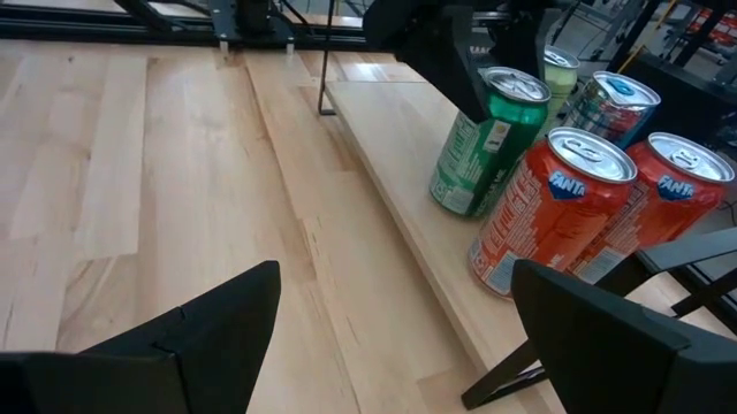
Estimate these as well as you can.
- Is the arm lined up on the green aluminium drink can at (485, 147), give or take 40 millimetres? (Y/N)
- N
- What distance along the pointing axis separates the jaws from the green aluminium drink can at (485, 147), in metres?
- Approx. 0.194 metres
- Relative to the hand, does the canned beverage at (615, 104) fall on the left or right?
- Right
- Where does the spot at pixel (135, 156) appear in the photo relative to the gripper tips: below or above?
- Above
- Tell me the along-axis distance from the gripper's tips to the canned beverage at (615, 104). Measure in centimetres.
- Approx. 19.8 centimetres
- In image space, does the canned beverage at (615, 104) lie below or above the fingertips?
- Above
